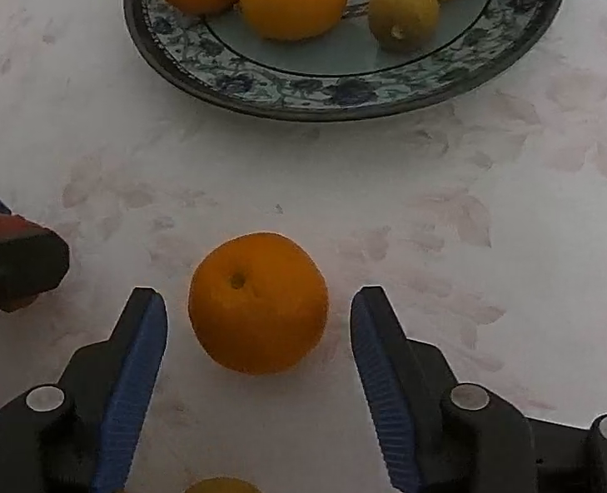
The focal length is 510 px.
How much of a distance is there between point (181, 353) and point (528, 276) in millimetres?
102

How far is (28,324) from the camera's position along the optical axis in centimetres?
15.9

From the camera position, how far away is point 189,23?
0.592 feet

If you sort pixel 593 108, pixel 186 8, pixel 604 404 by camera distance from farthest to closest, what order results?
1. pixel 186 8
2. pixel 593 108
3. pixel 604 404

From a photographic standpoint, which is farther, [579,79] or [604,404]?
[579,79]

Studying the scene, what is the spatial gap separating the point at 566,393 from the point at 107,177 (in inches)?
6.42

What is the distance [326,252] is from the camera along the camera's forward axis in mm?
149

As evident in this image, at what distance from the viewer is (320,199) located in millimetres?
155

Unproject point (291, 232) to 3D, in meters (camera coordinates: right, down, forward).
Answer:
(-0.003, -0.004, 0.153)

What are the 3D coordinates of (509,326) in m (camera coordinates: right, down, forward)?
(0.056, 0.023, 0.132)

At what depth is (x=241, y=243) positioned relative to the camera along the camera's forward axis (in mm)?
124

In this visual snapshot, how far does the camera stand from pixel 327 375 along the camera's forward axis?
0.452 ft

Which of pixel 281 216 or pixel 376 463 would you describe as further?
pixel 281 216

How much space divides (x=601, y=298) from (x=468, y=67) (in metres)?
0.081

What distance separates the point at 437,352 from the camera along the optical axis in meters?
0.101

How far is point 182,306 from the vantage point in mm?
151

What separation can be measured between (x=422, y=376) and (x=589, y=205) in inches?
3.41

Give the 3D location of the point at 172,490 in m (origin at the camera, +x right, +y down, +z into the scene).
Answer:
(-0.036, 0.072, 0.133)

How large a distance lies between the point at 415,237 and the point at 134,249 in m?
0.088

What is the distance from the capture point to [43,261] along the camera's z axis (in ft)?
0.437

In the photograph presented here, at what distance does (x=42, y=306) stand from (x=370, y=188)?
116 mm

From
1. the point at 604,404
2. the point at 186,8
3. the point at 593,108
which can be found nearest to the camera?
the point at 604,404

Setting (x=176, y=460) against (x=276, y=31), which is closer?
(x=176, y=460)
